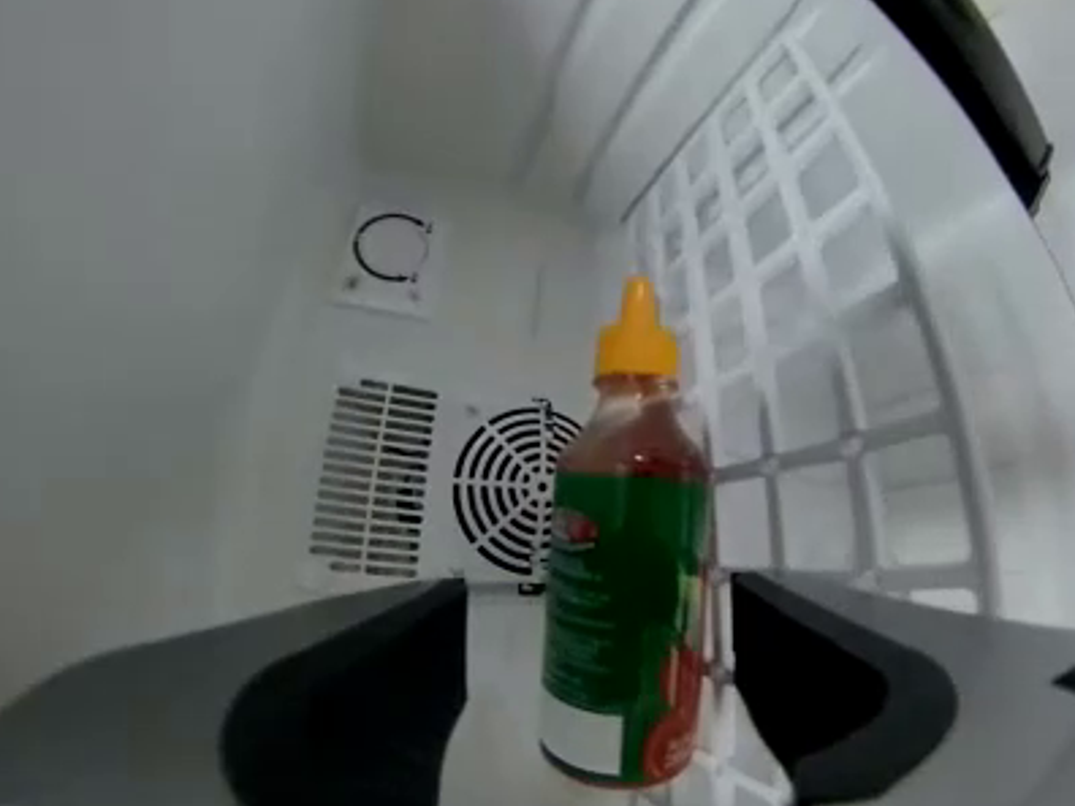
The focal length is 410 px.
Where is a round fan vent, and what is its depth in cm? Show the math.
Location: (503, 481)
Edges: (486, 560), (527, 406)
Size in pixels = √((527 − 486)² + (560 − 406)²) = 159 px
True size ≈ 7.2 cm
Depth = focal length × true size ÷ size in pixels = 410 × 7.2 ÷ 159 = 18.6 cm
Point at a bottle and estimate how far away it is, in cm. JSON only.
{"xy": [625, 565], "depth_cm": 10.0}
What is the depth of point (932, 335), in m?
0.077
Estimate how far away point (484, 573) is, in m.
0.156
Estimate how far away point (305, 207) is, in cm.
16.4
